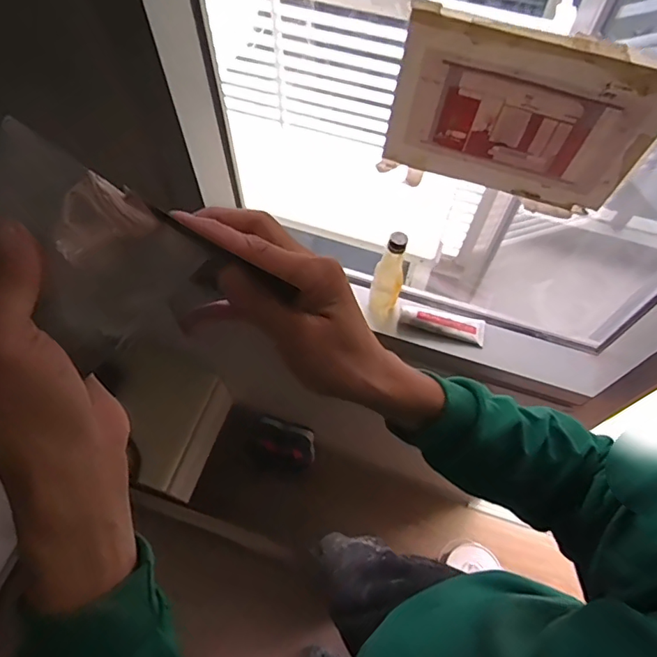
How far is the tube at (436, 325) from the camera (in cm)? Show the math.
Edge pixels: (399, 310), (484, 335)
Physical size ≈ 16.7 cm
Size in the image = sqrt((484 - 399)^2 + (335 - 310)^2) = 89 px
Focal length ≈ 510 px
Depth = focal length * physical size / size in the image = 510 * 16.7 / 89 = 95.7 cm
